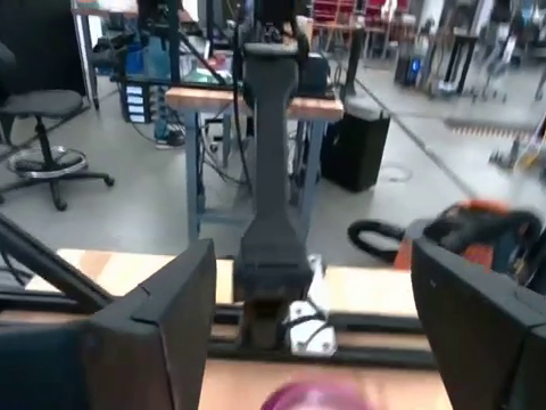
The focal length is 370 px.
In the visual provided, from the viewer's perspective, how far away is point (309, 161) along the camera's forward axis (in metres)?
1.711

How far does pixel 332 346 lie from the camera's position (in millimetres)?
448

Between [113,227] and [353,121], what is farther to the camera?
[353,121]

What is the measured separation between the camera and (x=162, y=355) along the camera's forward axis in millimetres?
64

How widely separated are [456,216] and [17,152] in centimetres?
305.2

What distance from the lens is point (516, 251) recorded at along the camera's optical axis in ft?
4.255

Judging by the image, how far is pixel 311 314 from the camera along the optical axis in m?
0.470

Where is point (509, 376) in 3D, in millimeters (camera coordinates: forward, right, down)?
(67, 43, 32)

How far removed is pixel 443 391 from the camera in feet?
1.388

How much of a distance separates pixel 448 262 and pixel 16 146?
3.584 metres

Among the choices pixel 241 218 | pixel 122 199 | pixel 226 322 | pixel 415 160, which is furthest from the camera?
pixel 415 160

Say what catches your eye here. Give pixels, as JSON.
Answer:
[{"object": "pink vase", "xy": [303, 398]}]

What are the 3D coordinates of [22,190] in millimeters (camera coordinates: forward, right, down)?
(2395, -1630, -93)

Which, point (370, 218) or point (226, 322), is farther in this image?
point (370, 218)

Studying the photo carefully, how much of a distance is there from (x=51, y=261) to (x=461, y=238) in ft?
3.895

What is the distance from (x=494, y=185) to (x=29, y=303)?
333.4 centimetres

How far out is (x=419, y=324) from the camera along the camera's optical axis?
489 millimetres

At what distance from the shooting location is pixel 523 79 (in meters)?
5.182
